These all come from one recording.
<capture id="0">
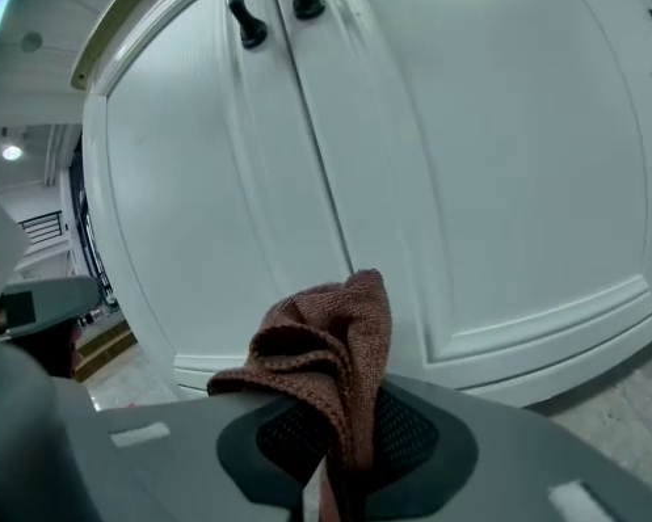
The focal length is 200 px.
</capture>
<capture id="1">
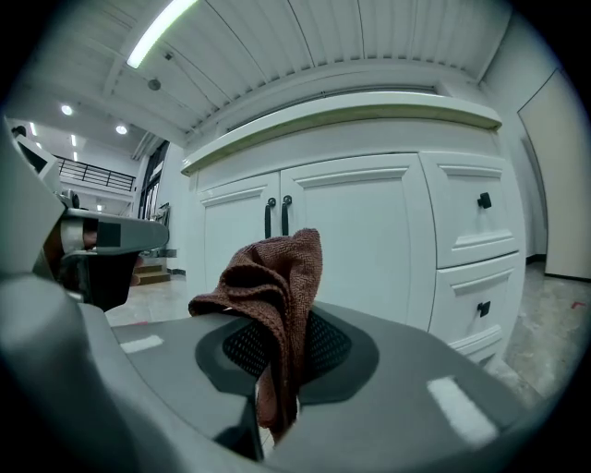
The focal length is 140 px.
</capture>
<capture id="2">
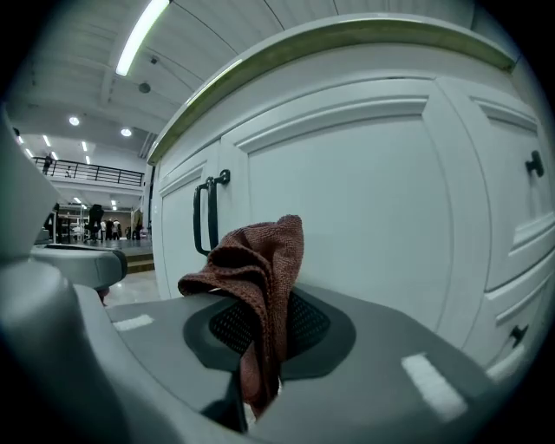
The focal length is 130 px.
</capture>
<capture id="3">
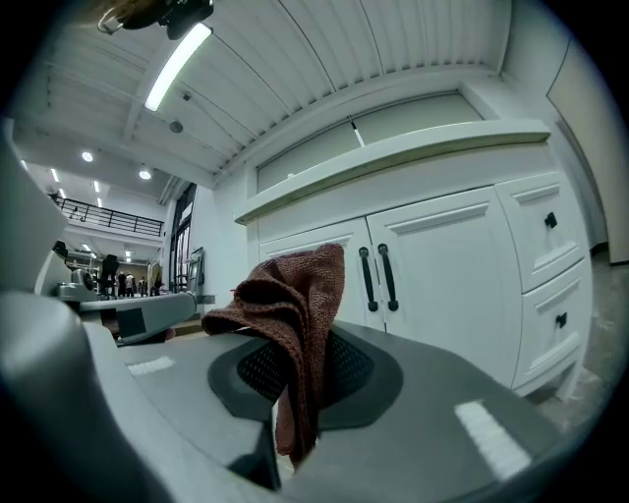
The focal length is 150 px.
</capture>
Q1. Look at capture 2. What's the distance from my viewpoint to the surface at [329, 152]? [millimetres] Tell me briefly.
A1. Somewhere near 105 millimetres.

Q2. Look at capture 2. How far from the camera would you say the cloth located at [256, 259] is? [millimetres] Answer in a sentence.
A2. I'd say 81 millimetres.

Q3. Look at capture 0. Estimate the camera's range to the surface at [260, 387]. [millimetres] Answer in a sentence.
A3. It's roughly 70 millimetres from the lens.

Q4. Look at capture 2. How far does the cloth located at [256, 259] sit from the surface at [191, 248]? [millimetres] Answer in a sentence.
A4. My estimate is 184 millimetres.

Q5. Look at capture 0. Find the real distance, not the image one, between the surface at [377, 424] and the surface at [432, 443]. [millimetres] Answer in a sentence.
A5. That's roughly 45 millimetres.

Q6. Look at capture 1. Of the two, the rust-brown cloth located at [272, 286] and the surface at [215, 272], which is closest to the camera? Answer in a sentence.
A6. I'd say the rust-brown cloth located at [272, 286].

